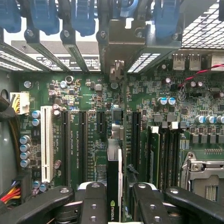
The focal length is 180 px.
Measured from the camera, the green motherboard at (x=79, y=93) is 8.4 inches away.
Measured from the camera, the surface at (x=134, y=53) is 4.9 inches away.
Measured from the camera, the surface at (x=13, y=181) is 7.7 inches away.
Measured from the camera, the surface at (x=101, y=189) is 4.1 inches away.
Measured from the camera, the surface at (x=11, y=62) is 6.1 inches away.
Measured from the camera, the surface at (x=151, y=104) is 8.5 inches away.
